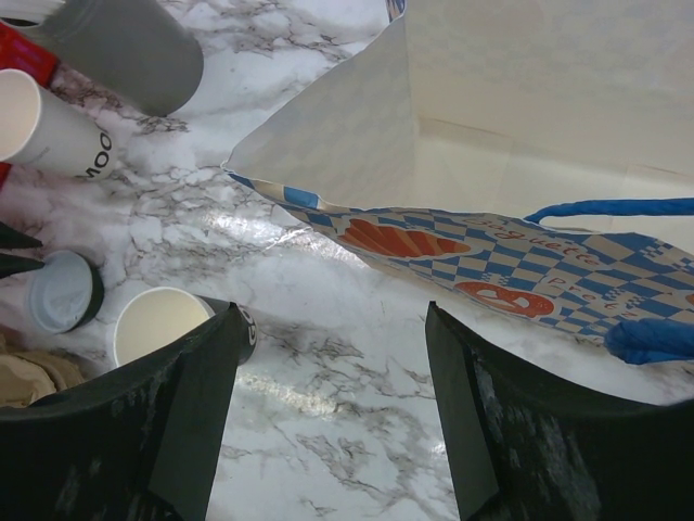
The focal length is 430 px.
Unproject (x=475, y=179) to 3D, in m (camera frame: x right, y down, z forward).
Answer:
(0.115, -0.076, 0.390)

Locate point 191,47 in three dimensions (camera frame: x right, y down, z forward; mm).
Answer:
(-171, -232, 455)

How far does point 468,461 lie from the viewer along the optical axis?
9.9cm

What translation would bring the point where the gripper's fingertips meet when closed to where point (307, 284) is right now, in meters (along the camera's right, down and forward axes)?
(-0.035, 0.002, 0.268)

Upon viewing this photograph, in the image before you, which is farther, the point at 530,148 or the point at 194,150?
the point at 194,150

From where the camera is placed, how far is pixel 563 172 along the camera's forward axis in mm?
372

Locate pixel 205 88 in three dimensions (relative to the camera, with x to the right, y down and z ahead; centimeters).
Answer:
(-16.0, -19.3, 47.0)

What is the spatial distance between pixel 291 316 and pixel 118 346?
0.151 meters

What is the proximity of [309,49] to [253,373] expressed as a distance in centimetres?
33.9

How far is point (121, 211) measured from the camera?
1.567 ft

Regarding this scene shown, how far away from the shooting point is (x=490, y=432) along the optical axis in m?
0.082

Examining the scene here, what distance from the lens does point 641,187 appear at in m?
0.356

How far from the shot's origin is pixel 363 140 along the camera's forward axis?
8.05 inches

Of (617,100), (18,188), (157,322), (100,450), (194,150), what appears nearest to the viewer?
(100,450)

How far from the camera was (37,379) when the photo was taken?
39.6 centimetres

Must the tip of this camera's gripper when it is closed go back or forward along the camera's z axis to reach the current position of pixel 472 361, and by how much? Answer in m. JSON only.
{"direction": "back", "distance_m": 0.053}

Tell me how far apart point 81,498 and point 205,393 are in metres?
0.049

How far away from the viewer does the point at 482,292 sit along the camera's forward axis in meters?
0.218

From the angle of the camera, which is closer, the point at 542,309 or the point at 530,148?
the point at 542,309

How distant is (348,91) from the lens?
160mm

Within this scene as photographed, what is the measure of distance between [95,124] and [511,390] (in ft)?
1.695

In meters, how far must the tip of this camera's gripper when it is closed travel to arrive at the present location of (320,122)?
0.074

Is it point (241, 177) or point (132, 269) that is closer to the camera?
point (241, 177)

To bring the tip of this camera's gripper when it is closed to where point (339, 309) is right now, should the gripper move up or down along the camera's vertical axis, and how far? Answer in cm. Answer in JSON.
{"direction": "down", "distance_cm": 2.5}

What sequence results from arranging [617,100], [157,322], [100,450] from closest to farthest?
[100,450], [617,100], [157,322]

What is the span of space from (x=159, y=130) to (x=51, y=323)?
25.3 centimetres

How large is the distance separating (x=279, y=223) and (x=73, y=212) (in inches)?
10.29
